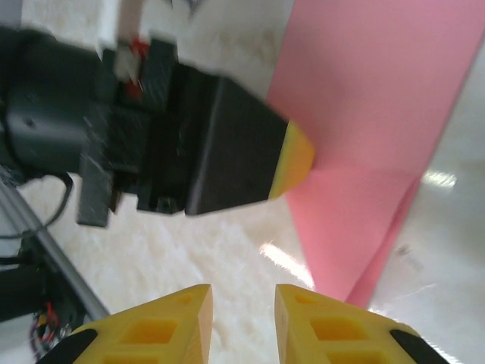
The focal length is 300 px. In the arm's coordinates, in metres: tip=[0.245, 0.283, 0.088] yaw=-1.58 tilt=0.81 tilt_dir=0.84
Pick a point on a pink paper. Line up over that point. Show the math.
Pink paper: pixel (369, 73)
Spot straight below the gripper: (334, 259)
Error right in the image: about 0.020 m
Error up in the image: about 0.092 m
Image right, in the arm's axes = (cos(yaw), sin(yaw)) = (cos(-1.58), sin(-1.58)) = (-0.009, -1.000)
Image up, in the arm's axes = (-sin(yaw), cos(yaw)) = (1.000, -0.009)
Move = error right * image right + error up * image up = 0.020 * (-0.009, -1.000) + 0.092 * (1.000, -0.009) = (0.092, -0.021) m
Goal = tip + move = (0.245, 0.283) + (0.092, -0.021) = (0.337, 0.262) m
Length of the move = sqrt(0.092^2 + (-0.021)^2) = 0.094 m
Already lined up (within 0.02 m)? 0.094 >= 0.02, so no
